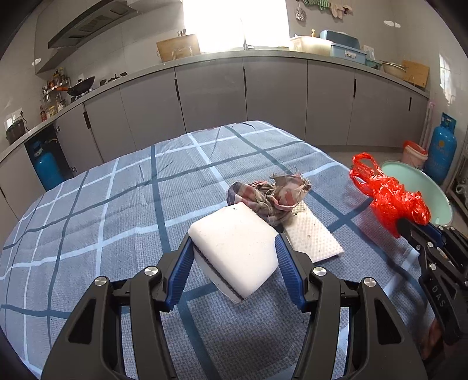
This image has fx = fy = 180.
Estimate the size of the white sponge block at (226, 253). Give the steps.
Actual size ≈ 5.5 cm
Edge pixels: (205, 274), (263, 220)
Size in the image = √((263 − 205)² + (274 − 220)²) = 79 px
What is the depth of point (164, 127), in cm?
112.7
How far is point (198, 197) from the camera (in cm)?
25.5
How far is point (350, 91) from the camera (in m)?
0.967
